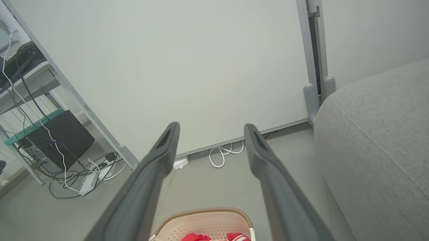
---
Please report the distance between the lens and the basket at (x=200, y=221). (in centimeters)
48.9 cm.
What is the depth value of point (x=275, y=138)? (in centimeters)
81.1 cm.
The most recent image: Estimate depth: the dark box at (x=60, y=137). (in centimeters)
149.7 cm.
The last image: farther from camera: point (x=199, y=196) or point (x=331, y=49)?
Point (x=199, y=196).
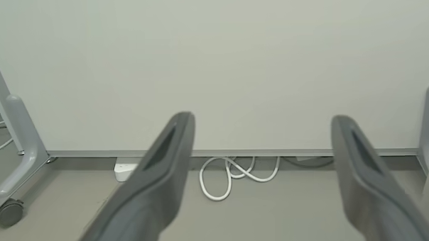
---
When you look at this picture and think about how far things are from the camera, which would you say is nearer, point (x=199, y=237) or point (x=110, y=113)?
Point (x=199, y=237).
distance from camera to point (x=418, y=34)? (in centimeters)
58.5 cm.
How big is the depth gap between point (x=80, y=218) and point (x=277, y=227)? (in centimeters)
12.8 cm.
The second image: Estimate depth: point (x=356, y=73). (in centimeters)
65.5 cm.
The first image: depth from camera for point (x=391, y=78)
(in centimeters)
31.1 cm.
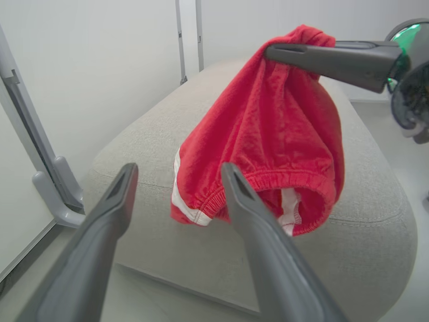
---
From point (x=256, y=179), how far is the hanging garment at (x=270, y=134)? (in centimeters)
3.8 cm.
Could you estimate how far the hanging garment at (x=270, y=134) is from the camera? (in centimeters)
18.3 cm.
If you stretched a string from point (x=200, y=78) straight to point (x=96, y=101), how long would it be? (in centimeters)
38.4 cm.
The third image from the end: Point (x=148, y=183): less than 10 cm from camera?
Yes.
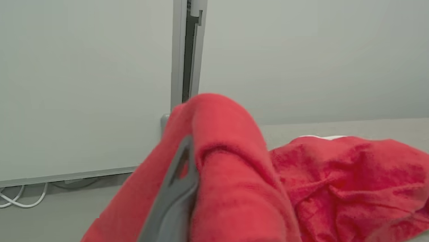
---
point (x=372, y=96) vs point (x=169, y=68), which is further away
Point (x=372, y=96).
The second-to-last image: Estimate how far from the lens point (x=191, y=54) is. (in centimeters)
139.6 cm.
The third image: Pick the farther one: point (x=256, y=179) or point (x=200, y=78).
Point (x=200, y=78).
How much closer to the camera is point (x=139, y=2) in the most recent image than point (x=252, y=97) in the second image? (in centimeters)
15.7 cm.
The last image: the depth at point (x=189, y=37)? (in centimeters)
65.7 cm.
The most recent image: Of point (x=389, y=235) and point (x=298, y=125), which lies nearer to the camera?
Point (x=389, y=235).
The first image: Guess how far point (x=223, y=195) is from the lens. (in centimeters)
66.6 cm.
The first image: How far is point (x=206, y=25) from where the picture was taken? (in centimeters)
56.6 cm.
